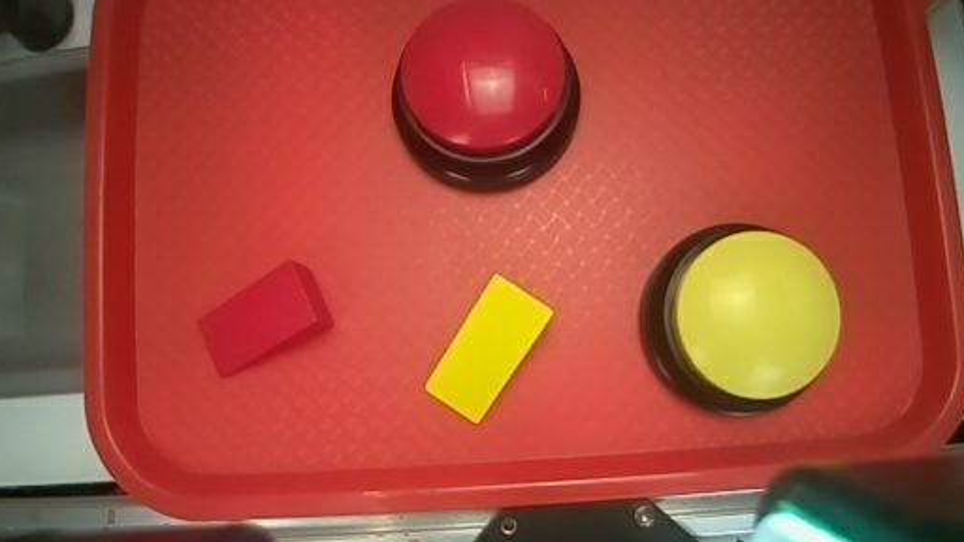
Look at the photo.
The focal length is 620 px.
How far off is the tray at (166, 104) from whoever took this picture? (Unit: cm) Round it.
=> I'd say 29 centimetres.
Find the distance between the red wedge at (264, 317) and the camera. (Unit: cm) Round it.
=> The depth is 27 centimetres.
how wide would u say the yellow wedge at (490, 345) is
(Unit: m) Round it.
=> It's about 0.03 metres across.
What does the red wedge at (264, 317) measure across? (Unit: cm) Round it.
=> The red wedge at (264, 317): about 3 centimetres.
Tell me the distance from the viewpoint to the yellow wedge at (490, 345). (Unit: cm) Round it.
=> I'd say 27 centimetres.
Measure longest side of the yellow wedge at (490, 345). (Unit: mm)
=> I'd guess 64 millimetres.
